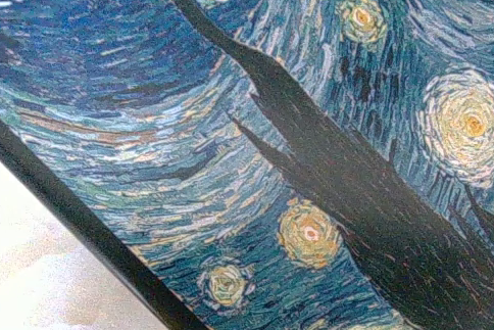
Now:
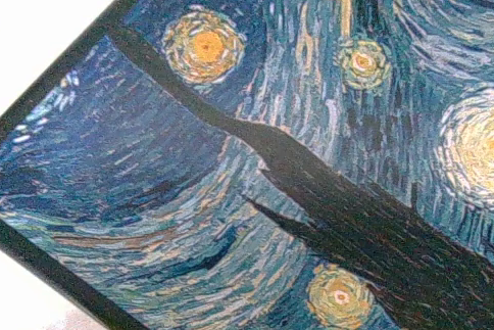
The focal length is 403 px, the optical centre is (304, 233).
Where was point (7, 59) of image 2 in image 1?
out of view
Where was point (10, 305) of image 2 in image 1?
out of view
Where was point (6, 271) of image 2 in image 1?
out of view
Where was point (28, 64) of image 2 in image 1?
out of view
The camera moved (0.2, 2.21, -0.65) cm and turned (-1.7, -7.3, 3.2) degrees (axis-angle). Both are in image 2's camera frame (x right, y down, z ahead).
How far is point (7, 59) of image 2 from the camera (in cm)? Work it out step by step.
Same point in image 1: out of view, so can't triangulate
Estimated depth ≈ 16.0 cm
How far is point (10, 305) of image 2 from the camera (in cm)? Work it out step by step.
Same point in image 1: out of view, so can't triangulate
Estimated depth ≈ 15.5 cm
